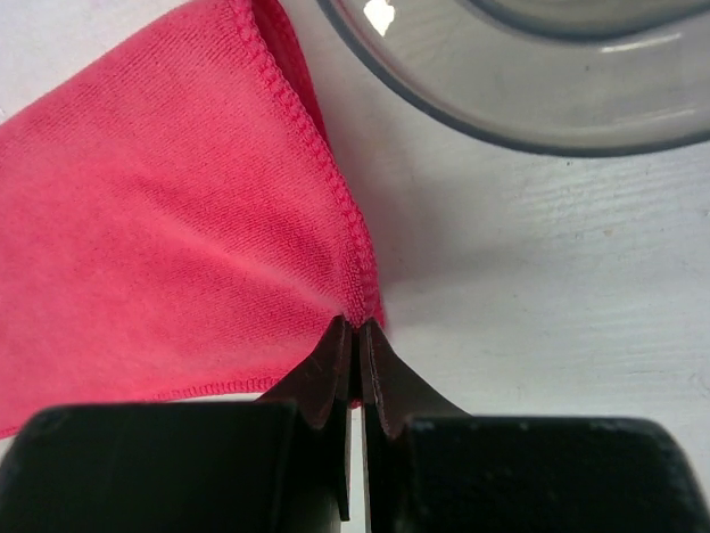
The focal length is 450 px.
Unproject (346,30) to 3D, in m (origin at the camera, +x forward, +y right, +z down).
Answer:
(0.142, -0.003, -0.075)

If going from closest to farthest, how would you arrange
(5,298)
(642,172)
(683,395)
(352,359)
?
1. (352,359)
2. (642,172)
3. (683,395)
4. (5,298)

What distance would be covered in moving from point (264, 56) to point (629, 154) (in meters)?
0.118

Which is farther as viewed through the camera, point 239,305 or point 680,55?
point 239,305

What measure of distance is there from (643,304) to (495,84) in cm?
9.2

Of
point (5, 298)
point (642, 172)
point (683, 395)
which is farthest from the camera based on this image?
point (5, 298)

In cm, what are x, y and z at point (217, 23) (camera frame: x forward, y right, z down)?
(14.1, -4.3, -7.6)

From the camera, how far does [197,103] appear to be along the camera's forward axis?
15.5 centimetres

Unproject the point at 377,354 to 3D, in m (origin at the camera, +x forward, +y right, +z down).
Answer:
(0.106, 0.005, 0.021)

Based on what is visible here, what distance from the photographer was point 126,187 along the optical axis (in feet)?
0.591

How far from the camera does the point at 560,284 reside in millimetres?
159

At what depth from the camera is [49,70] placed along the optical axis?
0.174 m

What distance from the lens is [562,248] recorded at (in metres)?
0.154

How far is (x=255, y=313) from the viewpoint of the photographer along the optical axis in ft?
0.627

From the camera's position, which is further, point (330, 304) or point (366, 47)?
point (330, 304)

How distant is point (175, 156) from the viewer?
16.8 centimetres

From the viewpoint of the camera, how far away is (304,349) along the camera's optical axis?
191 millimetres

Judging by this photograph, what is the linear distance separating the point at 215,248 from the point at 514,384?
0.134 meters

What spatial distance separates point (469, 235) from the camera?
0.160 metres

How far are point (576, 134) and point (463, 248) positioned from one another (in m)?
0.051

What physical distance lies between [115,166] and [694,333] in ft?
0.735

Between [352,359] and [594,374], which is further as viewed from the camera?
[594,374]

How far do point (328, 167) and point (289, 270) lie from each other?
4.3 centimetres
